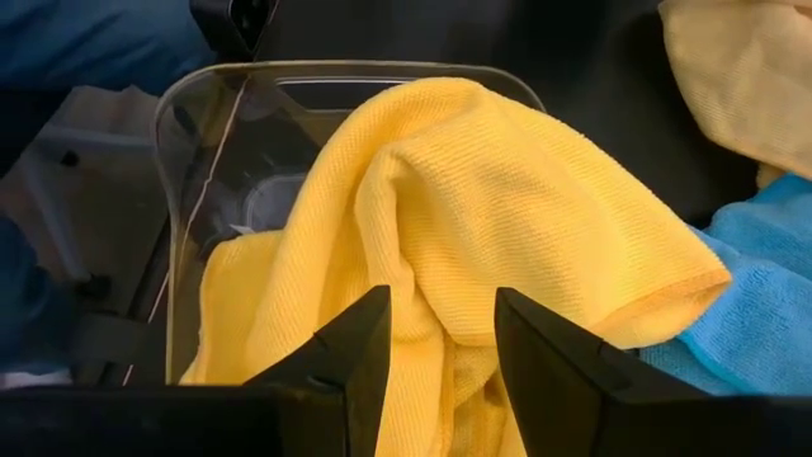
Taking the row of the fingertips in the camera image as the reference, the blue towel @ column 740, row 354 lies below it.
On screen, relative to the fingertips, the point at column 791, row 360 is lower.
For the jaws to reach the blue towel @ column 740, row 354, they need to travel 0.157 m right, 0.075 m down and 0.075 m forward.
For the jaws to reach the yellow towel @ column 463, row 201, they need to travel 0.010 m right, 0.011 m up and 0.056 m forward.
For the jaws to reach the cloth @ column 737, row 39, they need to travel 0.217 m right, 0.081 m up and 0.215 m forward.
